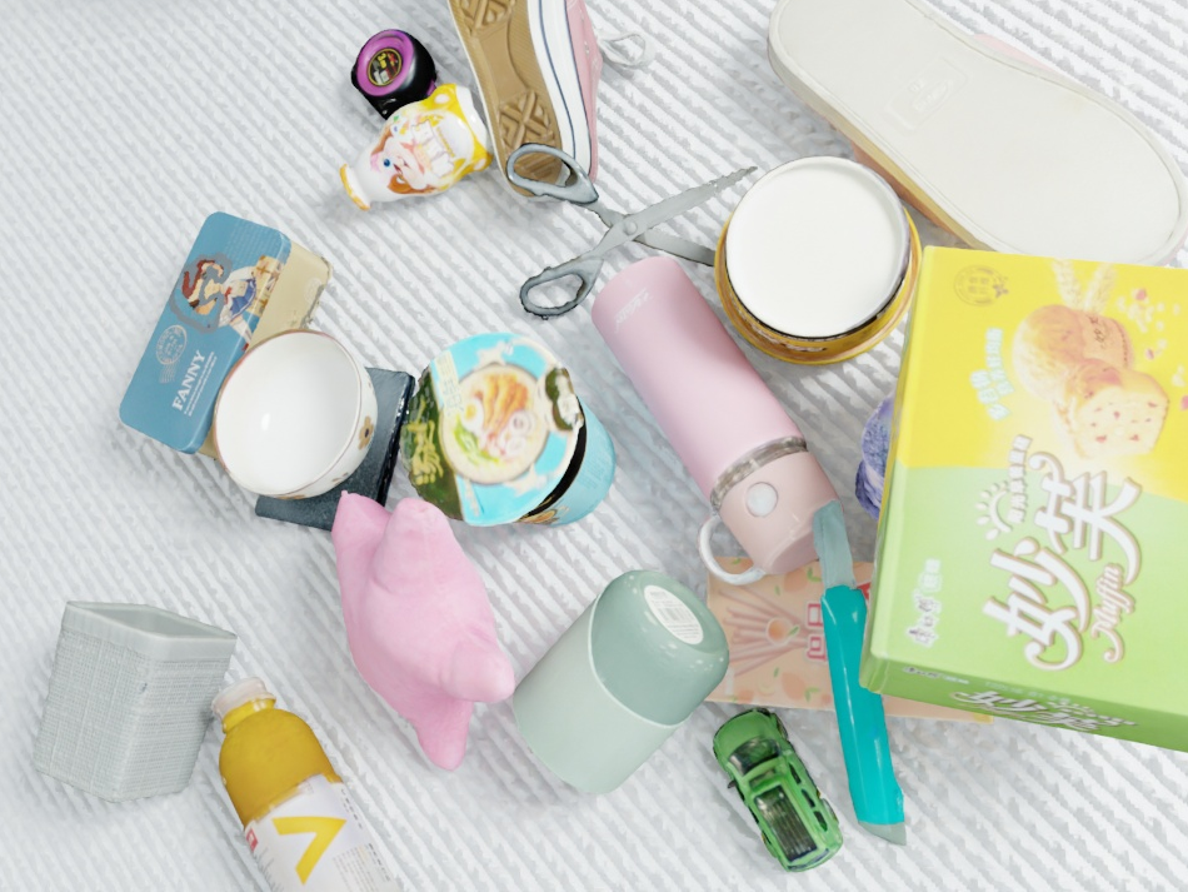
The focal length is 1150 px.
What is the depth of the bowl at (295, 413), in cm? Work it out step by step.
Opposite edges: (294, 330), (294, 498)
Real size ≈ 11.2 cm
Apparent size = 498 - 330 = 168 px
Depth = focal length · real size / apparent size = 1150 · 11.2 / 168 = 76.7 cm
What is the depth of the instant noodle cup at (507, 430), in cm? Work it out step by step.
Opposite edges: (400, 442), (613, 444)
Real size ≈ 12.8 cm
Apparent size = √((613 - 400)² + (444 - 442)²) = 213 px
Depth = focal length · real size / apparent size = 1150 · 12.8 / 213 = 69.1 cm
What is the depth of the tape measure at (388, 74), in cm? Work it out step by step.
Opposite edges: (368, 39), (422, 99)
Real size ≈ 5.9 cm
Apparent size = √((422 - 368)² + (99 - 39)²) = 81 px
Depth = focal length · real size / apparent size = 1150 · 5.9 / 81 = 83.8 cm
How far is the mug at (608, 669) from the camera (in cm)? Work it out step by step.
Opposite edges: (695, 595), (540, 764)
Real size ≈ 13.1 cm
Apparent size = √((695 - 540)² + (764 - 595)²) = 229 px
Depth = focal length · real size / apparent size = 1150 · 13.1 / 229 = 65.8 cm
